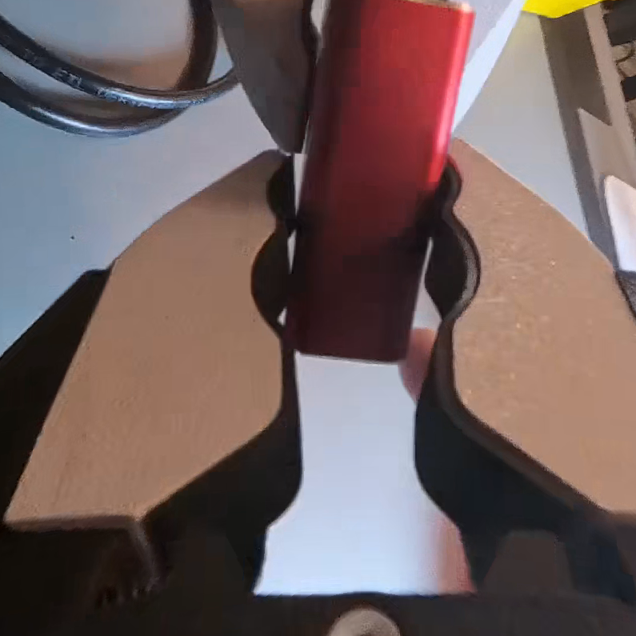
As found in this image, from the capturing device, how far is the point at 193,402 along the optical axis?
78 mm

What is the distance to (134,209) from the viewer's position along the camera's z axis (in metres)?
0.194

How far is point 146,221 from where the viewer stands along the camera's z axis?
19.7cm

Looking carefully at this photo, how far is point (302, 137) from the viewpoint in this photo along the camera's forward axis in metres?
0.142

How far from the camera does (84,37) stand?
0.188 m

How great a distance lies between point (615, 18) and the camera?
1.821 m

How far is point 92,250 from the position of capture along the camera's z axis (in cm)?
18.4

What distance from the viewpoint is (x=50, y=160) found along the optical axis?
177 millimetres
